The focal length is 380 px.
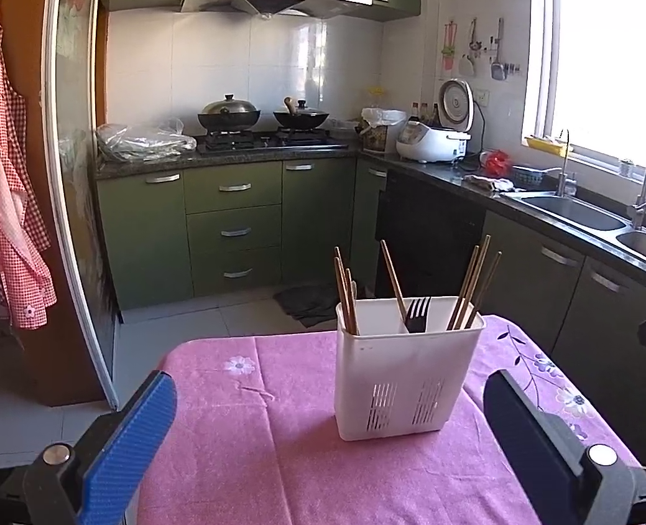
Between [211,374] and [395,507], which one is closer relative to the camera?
[395,507]

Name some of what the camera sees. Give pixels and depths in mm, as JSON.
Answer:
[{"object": "pink-clothed table", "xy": [332, 515], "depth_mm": 313}, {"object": "white utensil holder", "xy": [407, 372], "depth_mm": 356}, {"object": "black fork", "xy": [418, 316], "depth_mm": 389}, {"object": "sink", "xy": [575, 211], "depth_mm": 1223}]

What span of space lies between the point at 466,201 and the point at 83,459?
4.363 feet

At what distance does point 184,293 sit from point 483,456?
67.08 inches

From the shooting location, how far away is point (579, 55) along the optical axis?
4.174 feet

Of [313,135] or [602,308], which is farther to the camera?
[313,135]

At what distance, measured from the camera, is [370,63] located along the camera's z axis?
2.29m

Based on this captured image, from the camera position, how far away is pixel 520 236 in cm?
105.9

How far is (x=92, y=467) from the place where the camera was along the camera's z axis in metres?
0.07

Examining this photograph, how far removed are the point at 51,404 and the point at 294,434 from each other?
4.464 ft

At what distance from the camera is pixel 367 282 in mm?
2023

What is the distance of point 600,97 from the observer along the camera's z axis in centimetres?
123.9

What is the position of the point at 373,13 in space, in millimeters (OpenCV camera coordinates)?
(299, -1505, 1949)

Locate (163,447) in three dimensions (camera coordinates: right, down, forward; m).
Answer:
(-0.181, 0.208, 0.371)

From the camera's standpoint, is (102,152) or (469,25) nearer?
(102,152)

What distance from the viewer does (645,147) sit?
1.09m

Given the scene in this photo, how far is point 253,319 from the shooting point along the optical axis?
187.4 centimetres

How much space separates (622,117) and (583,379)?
3.690 ft
